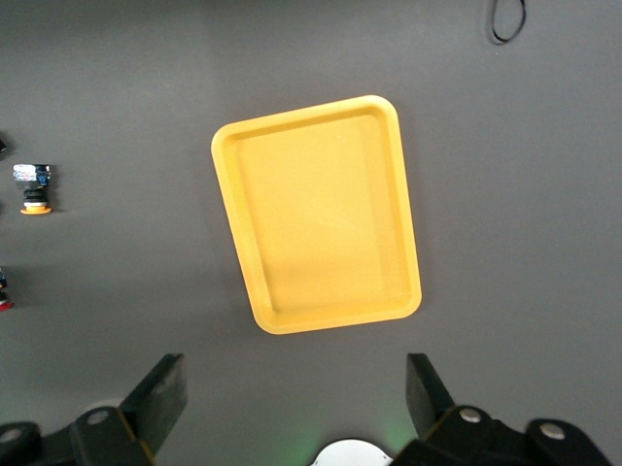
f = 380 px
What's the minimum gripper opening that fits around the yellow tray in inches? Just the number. 10.5
